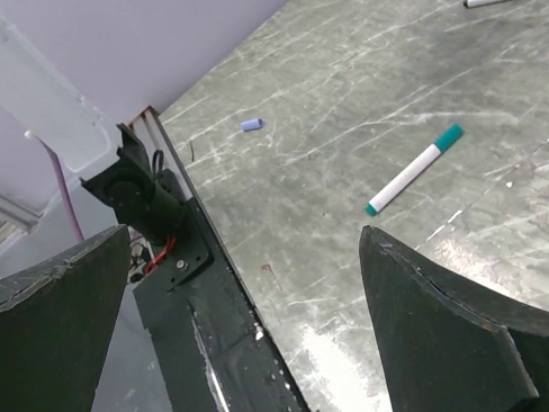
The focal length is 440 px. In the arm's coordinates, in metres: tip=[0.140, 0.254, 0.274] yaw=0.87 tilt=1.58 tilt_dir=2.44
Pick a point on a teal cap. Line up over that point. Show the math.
Teal cap: pixel (453, 133)
Going straight down, the gripper lands at: (444, 407)
Gap right in the image ≈ 0.073 m
Gap up in the image ≈ 0.236 m
Image right, in the arm's axes = (cos(yaw), sin(yaw)) = (cos(0.87), sin(0.87)) = (0.645, 0.764)
Image up, in the arm's axes = (-sin(yaw), cos(yaw)) = (-0.764, 0.645)
Move = gap right · image right + gap up · image up = 0.073 · (0.645, 0.764) + 0.236 · (-0.764, 0.645) = (-0.133, 0.208) m
Target = tip + move = (0.140, 0.254) + (-0.133, 0.208) = (0.007, 0.462) m
Distance to move = √((-0.133)² + 0.208²) = 0.247 m
Already lined up (within 0.02 m)? 0.247 ≥ 0.02, so no
